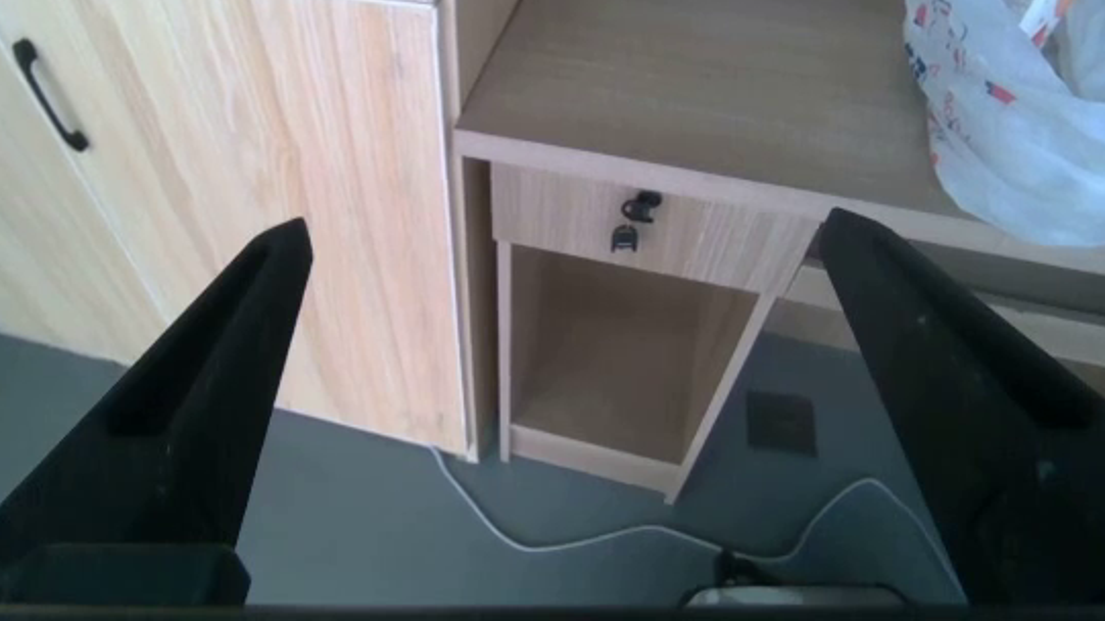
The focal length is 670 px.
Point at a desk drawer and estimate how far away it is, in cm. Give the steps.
Location: (719, 244)
Endpoints: (493, 204), (800, 258)
Size in pixels = sqrt((800 - 493)^2 + (258 - 204)^2) = 312 px
True size: about 27.1 cm
Distance from the camera = focal length * true size / size in pixels = 670 * 27.1 / 312 = 58.2 cm
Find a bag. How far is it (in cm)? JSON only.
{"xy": [1038, 133], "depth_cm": 42.8}
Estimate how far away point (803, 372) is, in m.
1.090
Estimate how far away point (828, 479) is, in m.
0.994
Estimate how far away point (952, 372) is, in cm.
9.1
